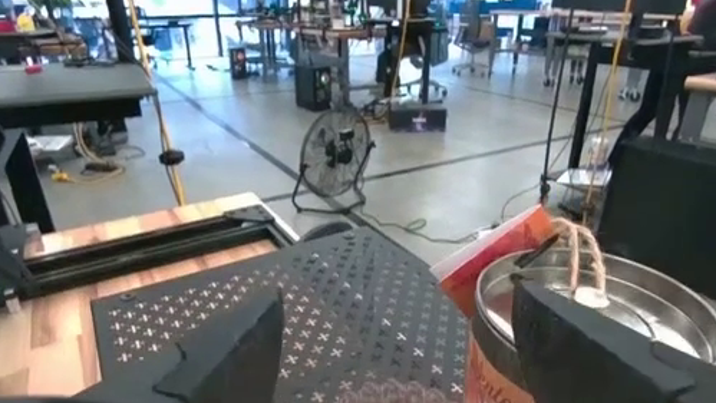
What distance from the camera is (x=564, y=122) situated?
13.744ft

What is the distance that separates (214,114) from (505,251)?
5.207m

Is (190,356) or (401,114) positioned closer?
(190,356)

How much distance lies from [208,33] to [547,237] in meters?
6.210

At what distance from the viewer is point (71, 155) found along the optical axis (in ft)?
12.375

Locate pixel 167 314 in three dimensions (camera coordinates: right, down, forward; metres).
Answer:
(-0.121, 0.072, 0.292)

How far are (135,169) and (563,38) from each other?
298.0 cm

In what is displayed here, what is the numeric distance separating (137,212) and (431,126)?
2.704 m

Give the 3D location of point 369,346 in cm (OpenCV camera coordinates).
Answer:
(0.7, 8.4, 26.6)

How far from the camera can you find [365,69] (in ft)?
17.713

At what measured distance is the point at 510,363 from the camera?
0.135 metres

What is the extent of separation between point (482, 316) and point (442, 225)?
2558mm

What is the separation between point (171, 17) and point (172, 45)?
0.381 metres

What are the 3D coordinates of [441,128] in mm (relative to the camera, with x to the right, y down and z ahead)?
(790, -690, 4465)

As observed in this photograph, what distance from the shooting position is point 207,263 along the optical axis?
614 mm

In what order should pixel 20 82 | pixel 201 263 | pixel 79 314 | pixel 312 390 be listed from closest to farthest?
pixel 312 390 < pixel 79 314 < pixel 201 263 < pixel 20 82

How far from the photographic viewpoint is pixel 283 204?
9.634ft

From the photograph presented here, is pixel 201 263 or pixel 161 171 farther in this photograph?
pixel 161 171

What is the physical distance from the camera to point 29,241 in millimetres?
637

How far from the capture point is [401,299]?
1.012ft

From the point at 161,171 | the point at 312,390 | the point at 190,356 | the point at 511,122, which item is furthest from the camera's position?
the point at 511,122

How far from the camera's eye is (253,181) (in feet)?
10.770

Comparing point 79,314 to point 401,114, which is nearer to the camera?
point 79,314
